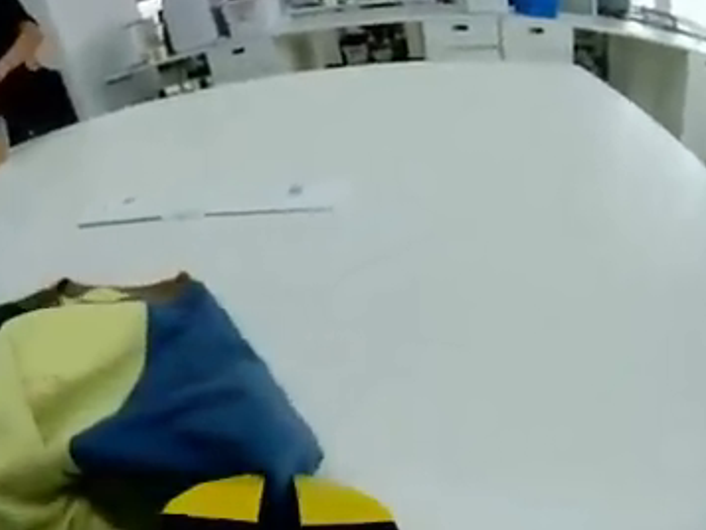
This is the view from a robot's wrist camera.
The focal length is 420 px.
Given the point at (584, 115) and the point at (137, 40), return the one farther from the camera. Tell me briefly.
Farther: the point at (137, 40)
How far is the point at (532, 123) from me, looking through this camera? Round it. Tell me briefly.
44 centimetres.
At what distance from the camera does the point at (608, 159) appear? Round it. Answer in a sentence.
Its depth is about 36 centimetres.
